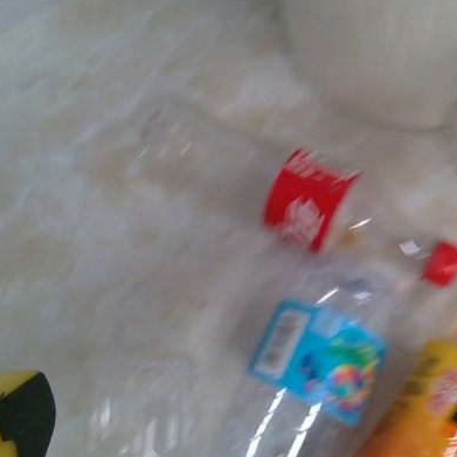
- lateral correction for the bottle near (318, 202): 1.0in right
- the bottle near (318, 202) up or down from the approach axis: down
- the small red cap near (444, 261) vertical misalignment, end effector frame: 2.8in down
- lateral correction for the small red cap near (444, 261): 4.0in right
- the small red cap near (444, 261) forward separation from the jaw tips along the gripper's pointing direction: 7.0in
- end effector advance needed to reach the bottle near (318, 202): 7.7in
